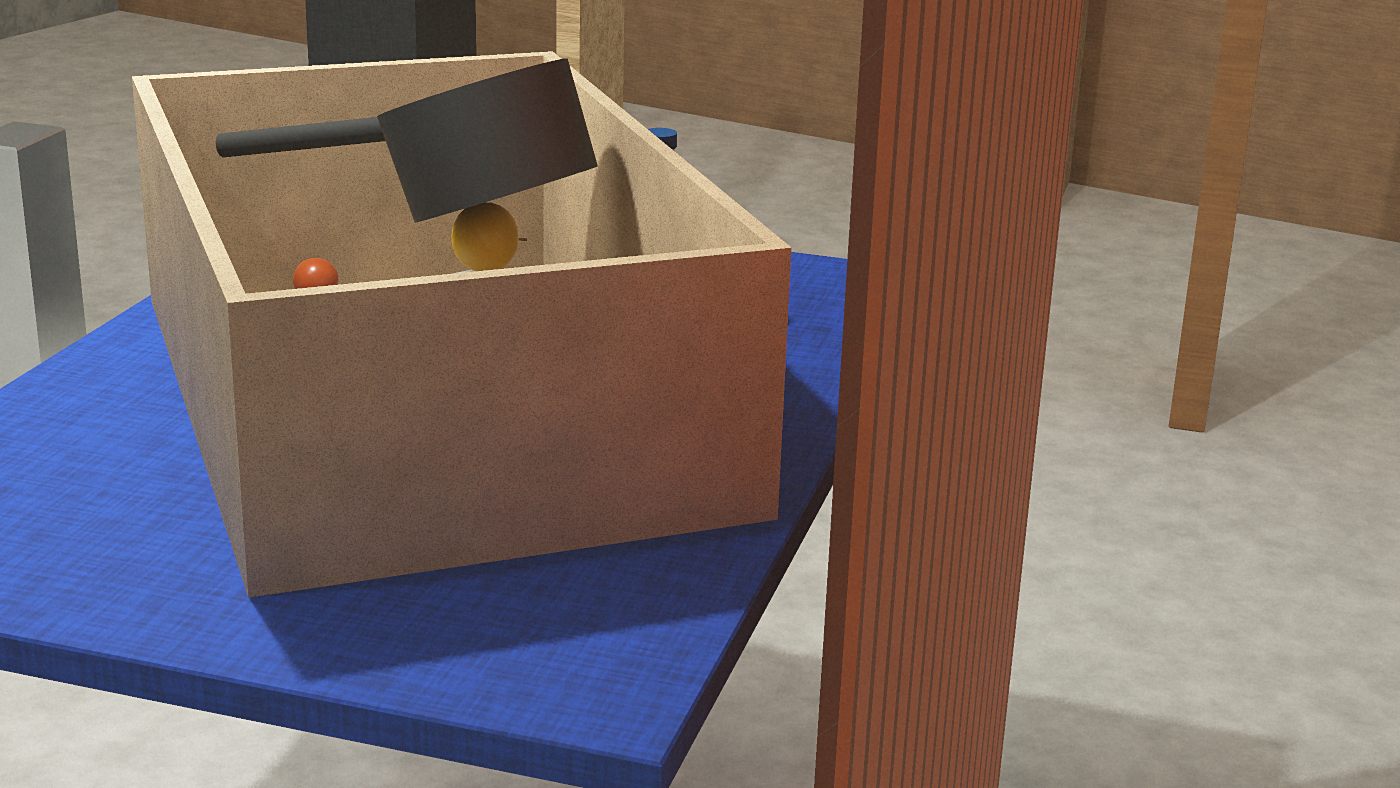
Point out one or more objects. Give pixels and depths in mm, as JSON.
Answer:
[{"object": "ball", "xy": [315, 274], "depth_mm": 1863}]

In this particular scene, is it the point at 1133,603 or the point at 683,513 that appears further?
the point at 1133,603

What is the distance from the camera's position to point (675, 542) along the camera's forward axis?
146.7 centimetres

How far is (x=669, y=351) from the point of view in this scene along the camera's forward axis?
1.416 m

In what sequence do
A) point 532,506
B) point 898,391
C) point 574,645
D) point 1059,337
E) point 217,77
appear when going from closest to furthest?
point 898,391, point 574,645, point 532,506, point 217,77, point 1059,337

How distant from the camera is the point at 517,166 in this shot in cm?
161.4

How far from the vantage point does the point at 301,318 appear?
1.307 meters

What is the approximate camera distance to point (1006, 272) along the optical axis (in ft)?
5.201

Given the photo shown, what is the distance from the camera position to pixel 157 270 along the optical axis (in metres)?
1.778

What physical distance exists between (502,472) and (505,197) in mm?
609

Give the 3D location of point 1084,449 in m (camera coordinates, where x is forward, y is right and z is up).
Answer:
(3.320, 0.648, -0.094)

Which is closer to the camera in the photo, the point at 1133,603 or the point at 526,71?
the point at 526,71

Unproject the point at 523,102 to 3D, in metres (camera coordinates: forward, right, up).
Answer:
(1.613, -0.145, 0.239)

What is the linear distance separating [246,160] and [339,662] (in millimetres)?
706

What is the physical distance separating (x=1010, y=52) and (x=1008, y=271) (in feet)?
0.788

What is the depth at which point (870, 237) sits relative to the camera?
1023 mm

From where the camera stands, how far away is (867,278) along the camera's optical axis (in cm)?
103.2

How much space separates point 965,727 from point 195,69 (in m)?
4.172
